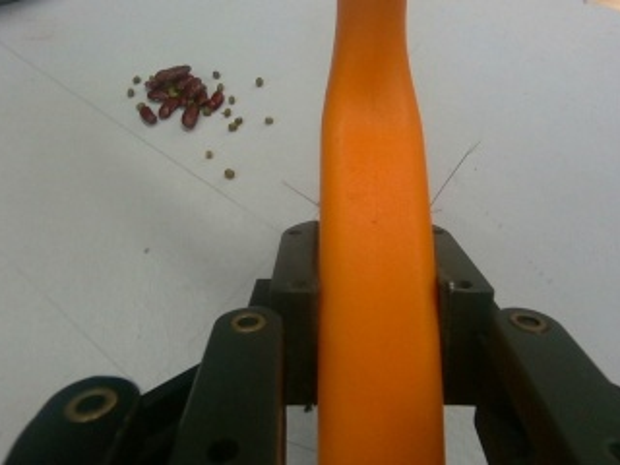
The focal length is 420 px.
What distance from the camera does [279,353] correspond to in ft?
0.209

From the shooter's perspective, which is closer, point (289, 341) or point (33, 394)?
point (289, 341)

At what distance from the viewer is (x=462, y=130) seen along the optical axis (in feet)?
0.804

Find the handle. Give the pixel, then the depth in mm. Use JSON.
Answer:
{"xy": [378, 241], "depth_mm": 84}

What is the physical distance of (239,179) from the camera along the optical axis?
23.0 centimetres

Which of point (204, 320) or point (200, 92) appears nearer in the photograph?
point (204, 320)

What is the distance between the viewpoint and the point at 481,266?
20.0 cm

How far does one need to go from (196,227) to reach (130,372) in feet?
0.241

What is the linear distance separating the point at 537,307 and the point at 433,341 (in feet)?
0.459

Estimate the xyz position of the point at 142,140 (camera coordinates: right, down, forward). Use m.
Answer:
(-0.097, -0.053, 0.247)

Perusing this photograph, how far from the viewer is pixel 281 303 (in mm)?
78

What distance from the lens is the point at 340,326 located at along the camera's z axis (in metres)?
0.078

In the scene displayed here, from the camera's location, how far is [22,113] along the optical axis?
0.261m

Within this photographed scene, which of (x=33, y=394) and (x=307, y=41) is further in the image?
(x=307, y=41)

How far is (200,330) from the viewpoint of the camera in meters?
0.188

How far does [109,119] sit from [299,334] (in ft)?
0.758

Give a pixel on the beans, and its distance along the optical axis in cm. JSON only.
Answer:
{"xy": [181, 95], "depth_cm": 25.8}

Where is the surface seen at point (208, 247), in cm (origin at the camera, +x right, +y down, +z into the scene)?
(-5.0, 0.7, 20.9)
